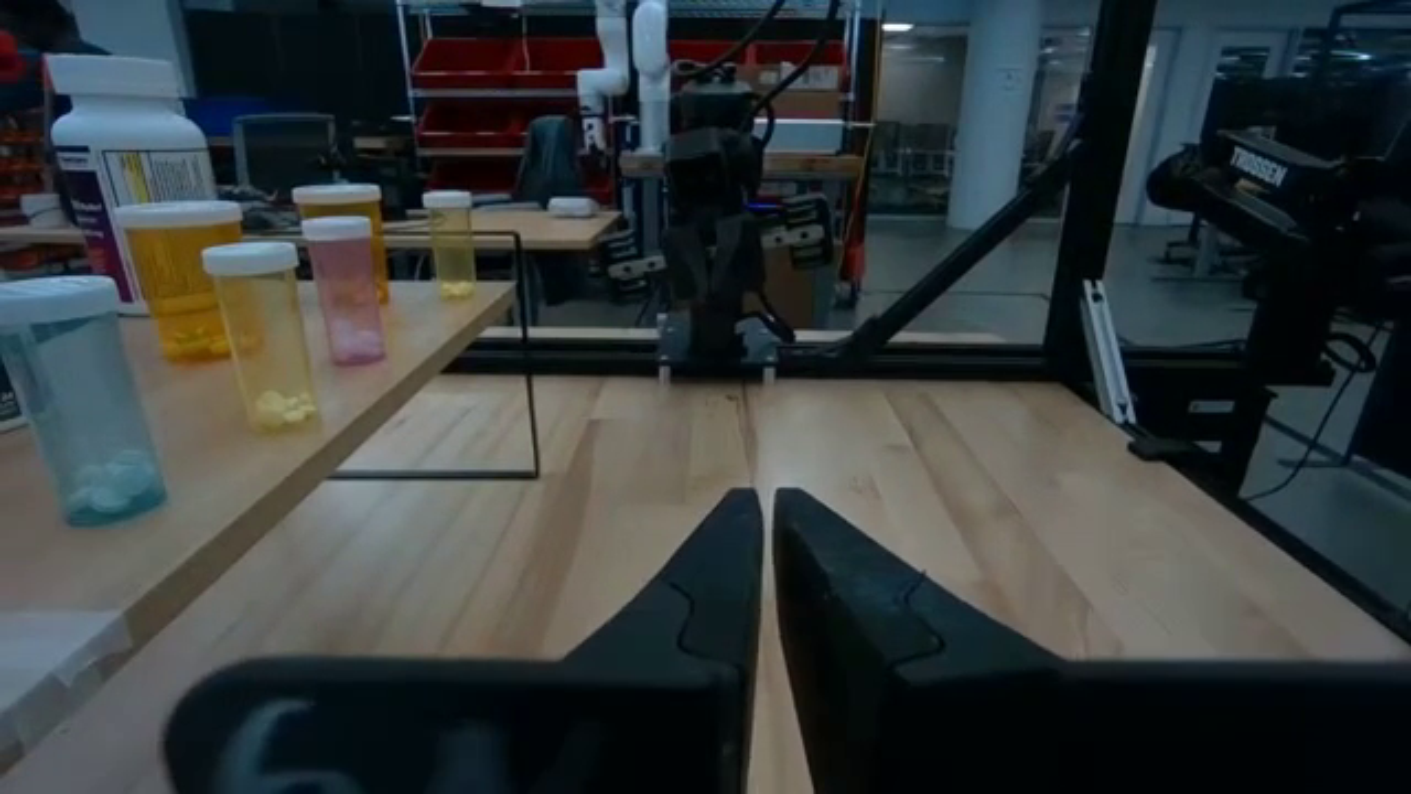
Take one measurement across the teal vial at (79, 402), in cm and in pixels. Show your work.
True size ≈ 6.5 cm
Edges: (46, 278), (111, 523)
Apparent size = √((111 - 46)² + (523 - 278)²) = 253 px
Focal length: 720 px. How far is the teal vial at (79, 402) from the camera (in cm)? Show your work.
Depth = focal length · true size / apparent size = 720 · 6.5 / 253 = 18.5 cm
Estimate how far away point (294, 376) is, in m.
0.249
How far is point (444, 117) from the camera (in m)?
4.486
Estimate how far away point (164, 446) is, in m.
0.236
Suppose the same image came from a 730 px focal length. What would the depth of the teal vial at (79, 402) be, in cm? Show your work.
Depth = focal length · true size / apparent size = 730 · 6.5 / 253 = 18.8 cm
